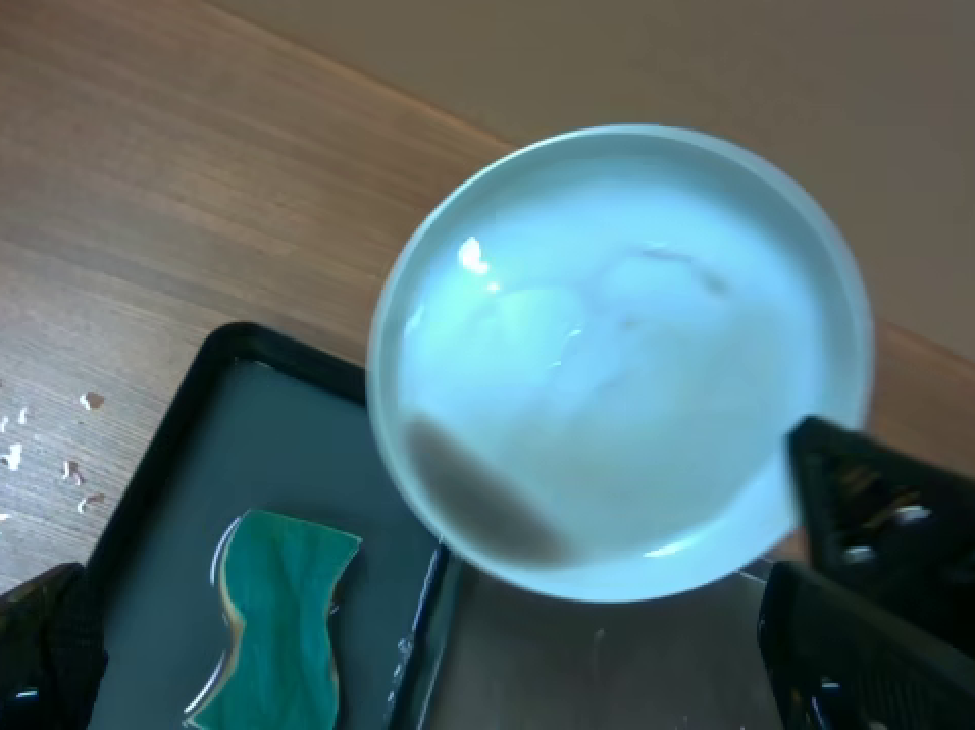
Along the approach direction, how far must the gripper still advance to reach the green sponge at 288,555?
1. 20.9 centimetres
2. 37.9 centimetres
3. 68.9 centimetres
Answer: 1.
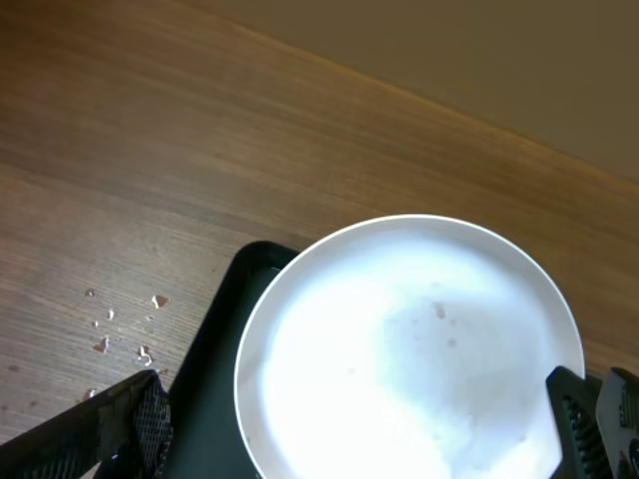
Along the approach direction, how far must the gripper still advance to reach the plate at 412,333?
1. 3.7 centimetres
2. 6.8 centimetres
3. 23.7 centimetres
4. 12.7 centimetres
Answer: 4.
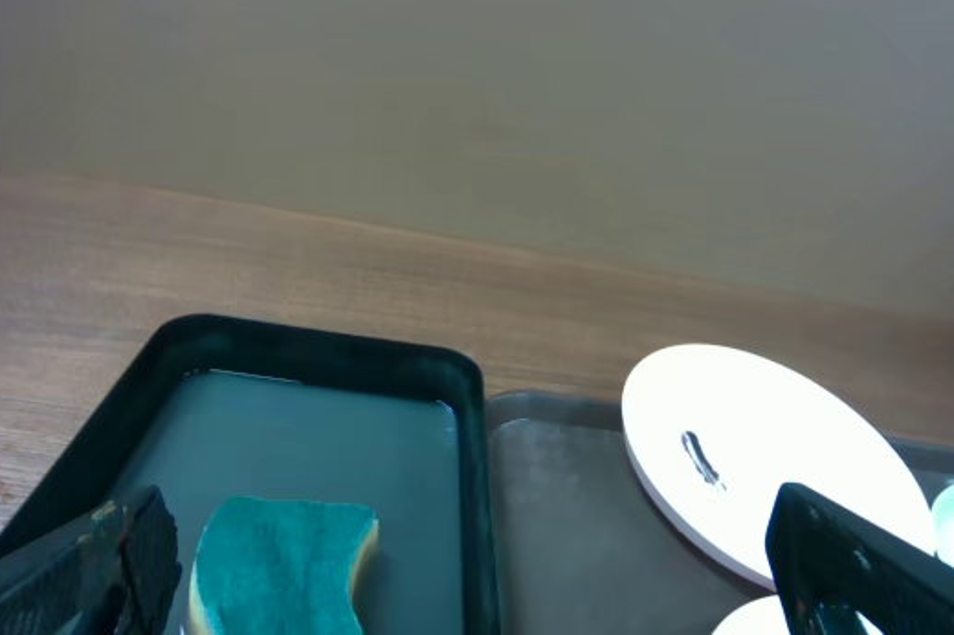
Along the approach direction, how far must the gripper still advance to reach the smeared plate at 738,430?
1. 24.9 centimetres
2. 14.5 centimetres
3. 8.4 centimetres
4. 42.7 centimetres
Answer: 1.
